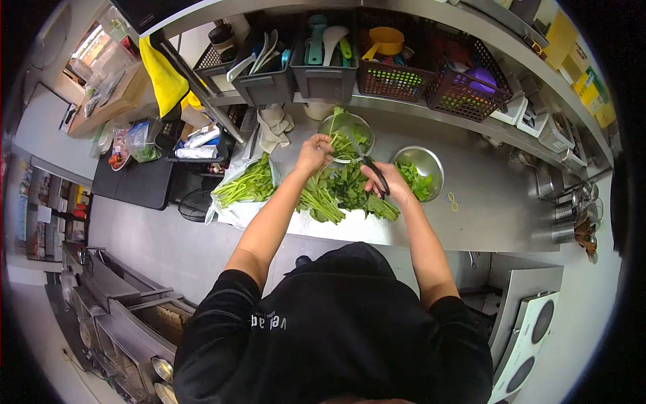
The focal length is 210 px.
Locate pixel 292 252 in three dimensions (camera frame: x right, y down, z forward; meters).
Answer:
(-0.147, 0.334, 1.435)

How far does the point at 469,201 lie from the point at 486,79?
590mm

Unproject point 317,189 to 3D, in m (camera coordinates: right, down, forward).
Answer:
(0.013, -0.049, 0.656)

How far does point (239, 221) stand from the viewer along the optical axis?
616 mm

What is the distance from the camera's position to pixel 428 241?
14.92 inches

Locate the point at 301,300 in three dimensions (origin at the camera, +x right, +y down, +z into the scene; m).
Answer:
(-0.016, 0.131, 0.263)

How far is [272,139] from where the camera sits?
704 millimetres

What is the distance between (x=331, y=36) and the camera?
15.39 inches

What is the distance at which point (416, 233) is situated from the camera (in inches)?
15.39

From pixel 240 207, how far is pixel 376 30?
2.185 feet

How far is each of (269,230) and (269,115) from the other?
505mm

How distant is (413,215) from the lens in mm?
397

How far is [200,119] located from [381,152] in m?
0.86

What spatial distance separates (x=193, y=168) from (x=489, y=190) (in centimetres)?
153.6

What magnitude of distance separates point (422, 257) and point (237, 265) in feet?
1.17

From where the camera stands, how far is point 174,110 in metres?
0.46

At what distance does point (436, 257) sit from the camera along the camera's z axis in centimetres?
36.3

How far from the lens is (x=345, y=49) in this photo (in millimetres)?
389
